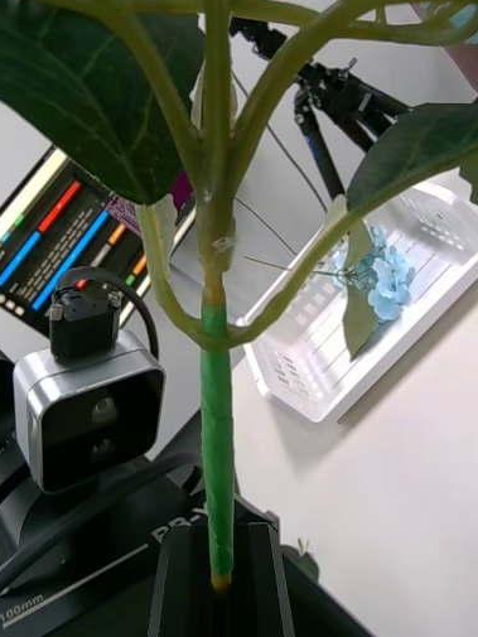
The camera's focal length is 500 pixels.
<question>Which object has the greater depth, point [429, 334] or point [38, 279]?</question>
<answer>Point [38, 279].</answer>
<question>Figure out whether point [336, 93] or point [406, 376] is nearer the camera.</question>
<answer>Point [406, 376].</answer>
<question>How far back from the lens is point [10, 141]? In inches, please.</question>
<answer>Approx. 82.6 in.</answer>
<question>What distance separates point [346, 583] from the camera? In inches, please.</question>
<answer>Approx. 22.8 in.</answer>
